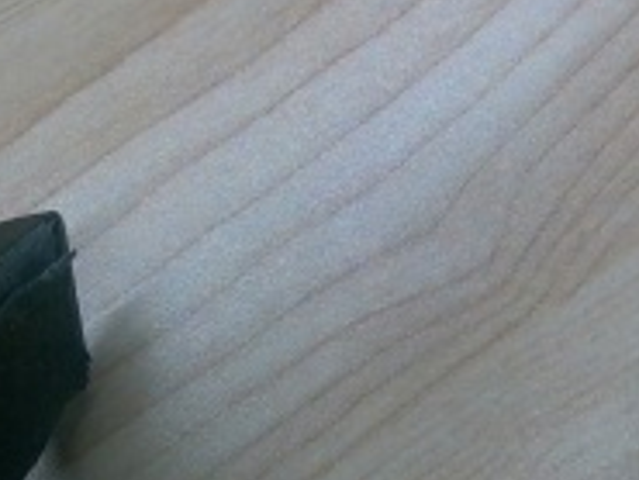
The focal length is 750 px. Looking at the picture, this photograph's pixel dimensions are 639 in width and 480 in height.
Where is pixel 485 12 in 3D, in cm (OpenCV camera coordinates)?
(2.7, -3.7, 11.9)

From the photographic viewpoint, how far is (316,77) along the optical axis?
116 millimetres

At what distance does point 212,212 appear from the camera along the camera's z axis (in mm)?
107

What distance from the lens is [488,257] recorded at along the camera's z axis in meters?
0.102

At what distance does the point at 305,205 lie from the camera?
107mm

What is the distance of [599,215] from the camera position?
0.338 ft

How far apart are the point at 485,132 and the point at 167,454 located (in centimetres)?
6.3

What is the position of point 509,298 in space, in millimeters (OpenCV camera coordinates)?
(26, 8, 99)

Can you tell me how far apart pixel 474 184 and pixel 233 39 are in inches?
1.76

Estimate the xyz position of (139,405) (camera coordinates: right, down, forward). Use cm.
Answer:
(-2.3, 2.1, 9.7)

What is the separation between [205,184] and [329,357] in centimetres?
3.1

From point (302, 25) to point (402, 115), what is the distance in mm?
23

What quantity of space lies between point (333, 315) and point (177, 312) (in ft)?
0.068

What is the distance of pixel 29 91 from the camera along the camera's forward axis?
0.389ft

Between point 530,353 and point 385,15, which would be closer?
point 530,353

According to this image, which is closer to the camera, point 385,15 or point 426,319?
point 426,319

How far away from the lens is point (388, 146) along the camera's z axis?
11.0 centimetres

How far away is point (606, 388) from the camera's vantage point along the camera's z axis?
93 millimetres

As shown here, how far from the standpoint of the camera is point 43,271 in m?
0.080

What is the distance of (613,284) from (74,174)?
0.078 m
